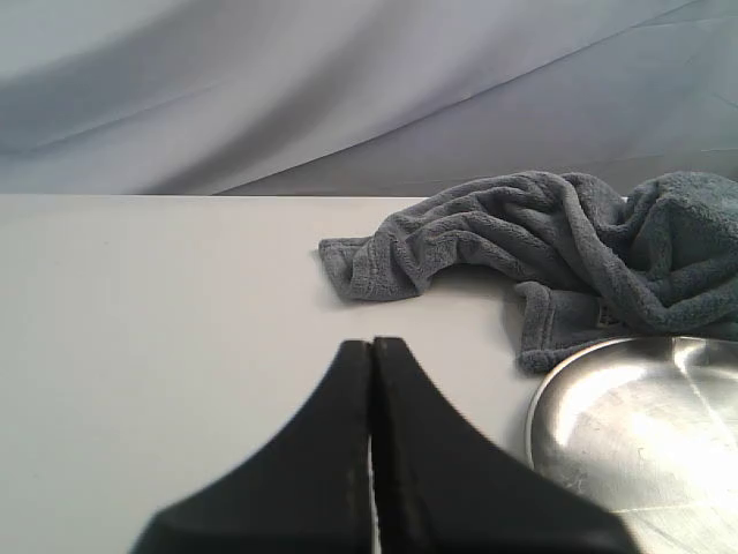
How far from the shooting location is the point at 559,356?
1.283ft

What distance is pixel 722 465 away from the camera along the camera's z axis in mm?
332

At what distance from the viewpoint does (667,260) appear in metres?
0.436

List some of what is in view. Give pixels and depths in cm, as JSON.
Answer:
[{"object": "plate", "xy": [646, 433], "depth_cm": 35.5}, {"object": "towel", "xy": [554, 247], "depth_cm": 47.3}]

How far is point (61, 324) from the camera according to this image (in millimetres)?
479

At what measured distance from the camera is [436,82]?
1.069 m

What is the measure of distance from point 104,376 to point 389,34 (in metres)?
0.810

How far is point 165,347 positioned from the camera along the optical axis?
447 millimetres

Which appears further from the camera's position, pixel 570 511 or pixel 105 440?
pixel 105 440

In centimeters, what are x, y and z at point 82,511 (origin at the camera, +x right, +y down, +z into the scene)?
(-15.9, 14.5, 32.0)

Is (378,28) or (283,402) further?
(378,28)

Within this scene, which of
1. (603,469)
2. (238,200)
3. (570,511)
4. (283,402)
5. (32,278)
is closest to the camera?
(570,511)

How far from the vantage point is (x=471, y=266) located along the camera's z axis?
1.789 feet

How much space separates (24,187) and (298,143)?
560mm

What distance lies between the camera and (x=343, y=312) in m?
0.483

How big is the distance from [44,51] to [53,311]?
729 millimetres

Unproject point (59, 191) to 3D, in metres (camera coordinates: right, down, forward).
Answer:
(-0.622, -0.122, 1.159)

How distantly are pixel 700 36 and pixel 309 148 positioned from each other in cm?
74.9
